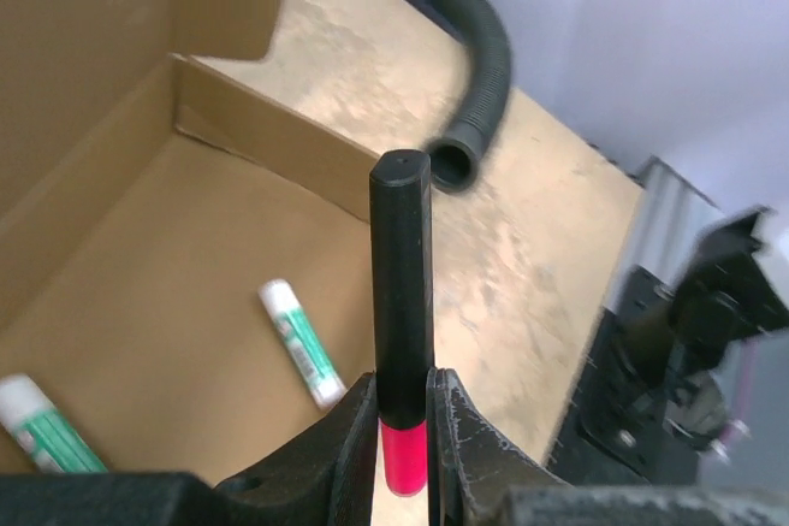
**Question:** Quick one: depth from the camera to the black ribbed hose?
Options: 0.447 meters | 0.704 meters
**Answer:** 0.447 meters

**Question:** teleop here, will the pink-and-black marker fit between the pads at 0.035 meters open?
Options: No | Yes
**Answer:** Yes

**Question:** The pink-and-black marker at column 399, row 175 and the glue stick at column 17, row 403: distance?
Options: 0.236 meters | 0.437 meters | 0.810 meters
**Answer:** 0.236 meters

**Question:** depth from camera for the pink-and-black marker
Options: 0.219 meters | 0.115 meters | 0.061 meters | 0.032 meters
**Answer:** 0.115 meters

